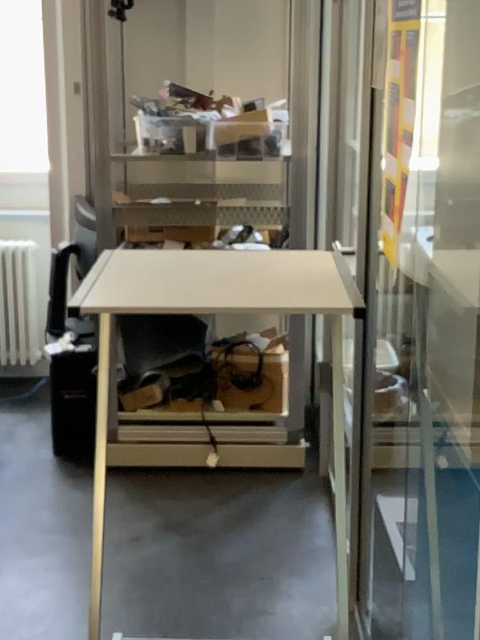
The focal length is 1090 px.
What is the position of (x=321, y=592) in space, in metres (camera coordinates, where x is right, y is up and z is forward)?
(0.24, -0.81, 3.28)

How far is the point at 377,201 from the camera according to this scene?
2651 mm

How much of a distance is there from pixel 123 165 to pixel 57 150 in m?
0.65

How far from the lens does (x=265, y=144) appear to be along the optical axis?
3946 millimetres

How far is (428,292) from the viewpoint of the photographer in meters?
2.12

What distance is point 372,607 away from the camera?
3101 mm

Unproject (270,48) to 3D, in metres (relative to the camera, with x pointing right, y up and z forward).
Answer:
(0.13, 1.11, 4.45)

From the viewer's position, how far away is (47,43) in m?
4.60

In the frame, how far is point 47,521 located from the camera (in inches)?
148

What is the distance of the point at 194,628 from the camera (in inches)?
121

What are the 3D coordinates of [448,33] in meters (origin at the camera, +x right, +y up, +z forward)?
(0.36, 0.50, 1.90)

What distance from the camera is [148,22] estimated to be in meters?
4.57

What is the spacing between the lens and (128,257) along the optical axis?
2493 mm

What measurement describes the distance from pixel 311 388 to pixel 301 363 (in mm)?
105
